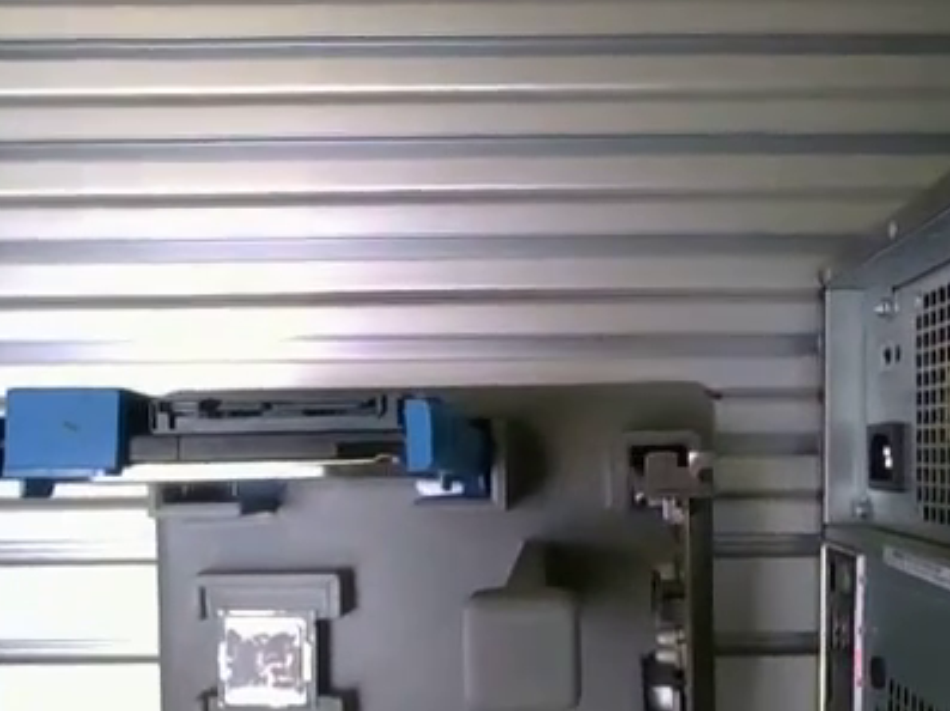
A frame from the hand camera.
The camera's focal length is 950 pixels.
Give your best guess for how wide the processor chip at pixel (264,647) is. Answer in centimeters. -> 3.6
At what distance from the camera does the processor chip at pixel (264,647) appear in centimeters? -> 35.4
